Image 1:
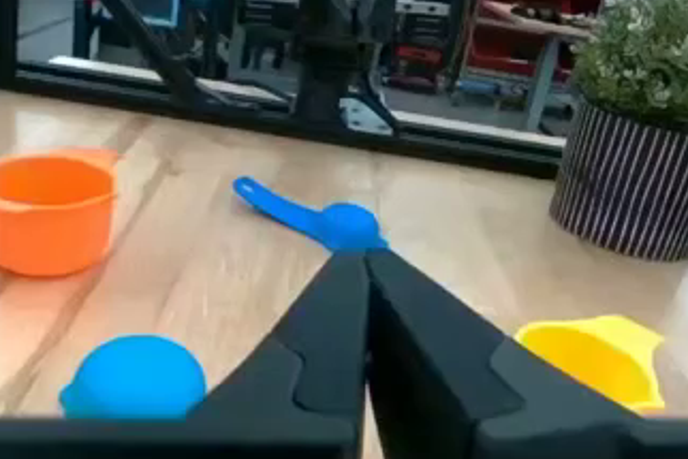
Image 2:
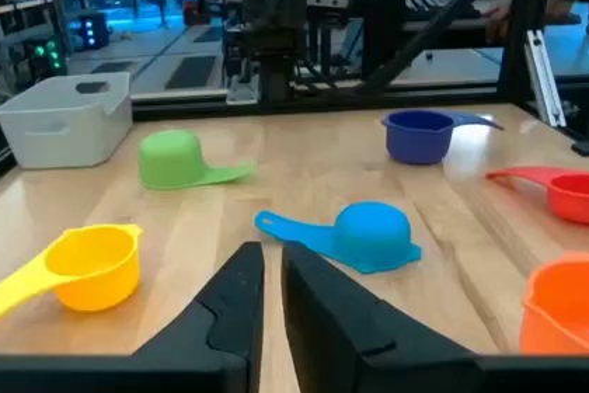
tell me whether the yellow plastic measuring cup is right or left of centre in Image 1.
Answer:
right
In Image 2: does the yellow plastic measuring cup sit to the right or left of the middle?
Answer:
left
